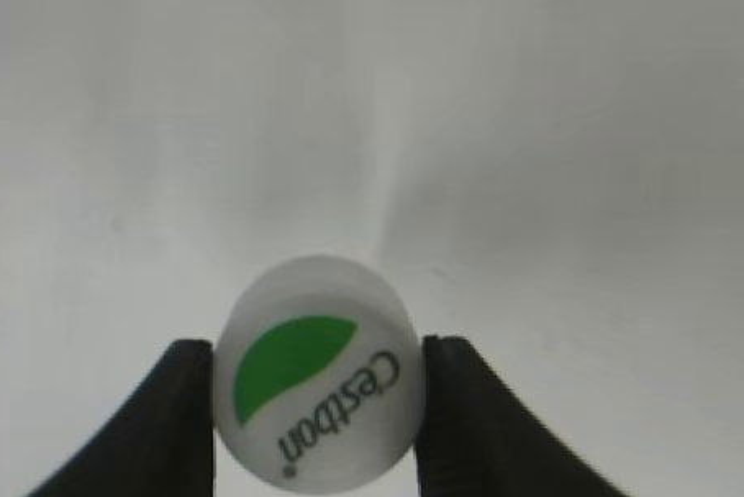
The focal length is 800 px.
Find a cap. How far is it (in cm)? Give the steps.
Position in the image: (317, 369)
Endpoints: (213, 374), (421, 374)
Span in the image = 421 - 213 = 208 px
Actual span: about 2.7 cm
Distance from the camera = focal length * actual span / span in the image = 800 * 2.7 / 208 = 10.4 cm
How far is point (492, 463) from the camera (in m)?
0.084
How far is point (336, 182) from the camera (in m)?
0.130
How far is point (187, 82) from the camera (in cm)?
12.9
